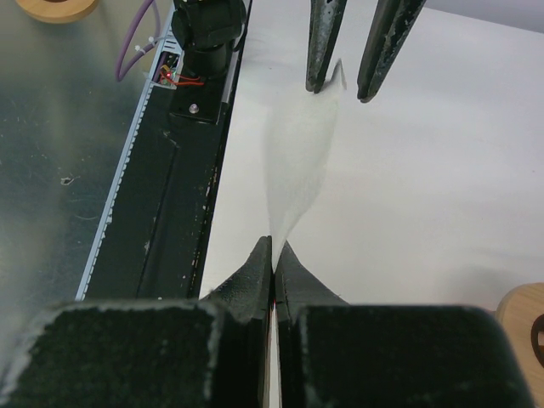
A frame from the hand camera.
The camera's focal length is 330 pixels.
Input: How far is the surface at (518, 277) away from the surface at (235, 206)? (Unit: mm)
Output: It's about 427 millimetres.
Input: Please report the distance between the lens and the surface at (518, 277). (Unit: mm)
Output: 484 millimetres.
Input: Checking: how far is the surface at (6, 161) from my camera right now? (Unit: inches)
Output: 17.1 inches.
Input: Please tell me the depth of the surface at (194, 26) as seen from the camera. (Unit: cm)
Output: 40.2 centimetres or so.
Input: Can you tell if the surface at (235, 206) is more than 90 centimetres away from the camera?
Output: nope
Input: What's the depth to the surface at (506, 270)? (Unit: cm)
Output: It's about 48.5 centimetres away.
